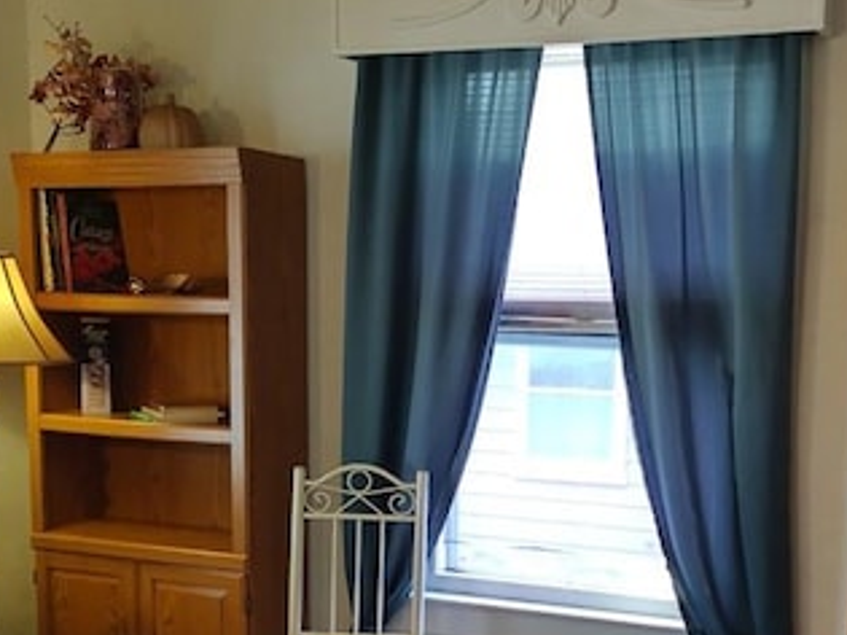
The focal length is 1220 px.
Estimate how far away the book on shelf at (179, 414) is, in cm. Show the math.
Endpoints: (130, 415), (228, 415)
Actual size ≈ 28.0 cm
Size in pixels = 228 - 130 = 98 px
Distance = focal length × actual size / size in pixels = 1220 × 28.0 / 98 = 348.6 cm
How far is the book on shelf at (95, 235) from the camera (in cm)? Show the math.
Endpoints: (83, 190), (97, 293)
Actual size ≈ 30.5 cm
Size in pixels = √((97 - 83)² + (293 - 190)²) = 104 px
Distance = focal length × actual size / size in pixels = 1220 × 30.5 / 104 = 357.8 cm
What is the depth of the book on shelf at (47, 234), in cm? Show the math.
Endpoints: (42, 188), (49, 293)
Actual size ≈ 30.2 cm
Size in pixels = √((49 - 42)² + (293 - 188)²) = 105 px
Distance = focal length × actual size / size in pixels = 1220 × 30.2 / 105 = 350.9 cm
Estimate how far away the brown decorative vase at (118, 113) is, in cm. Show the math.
Endpoints: (120, 67), (110, 150)
Actual size ≈ 23.8 cm
Size in pixels = √((120 - 110)² + (150 - 67)²) = 84 px
Distance = focal length × actual size / size in pixels = 1220 × 23.8 / 84 = 345.7 cm
